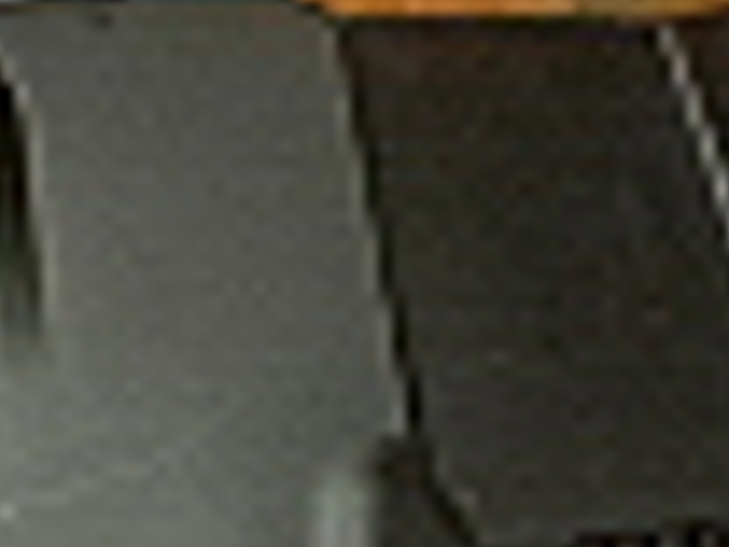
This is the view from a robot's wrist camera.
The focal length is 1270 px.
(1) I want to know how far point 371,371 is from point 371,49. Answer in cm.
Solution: 16.3
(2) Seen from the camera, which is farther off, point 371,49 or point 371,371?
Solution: point 371,49
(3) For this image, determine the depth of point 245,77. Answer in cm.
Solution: 47.5
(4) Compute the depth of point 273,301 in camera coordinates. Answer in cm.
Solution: 44.5
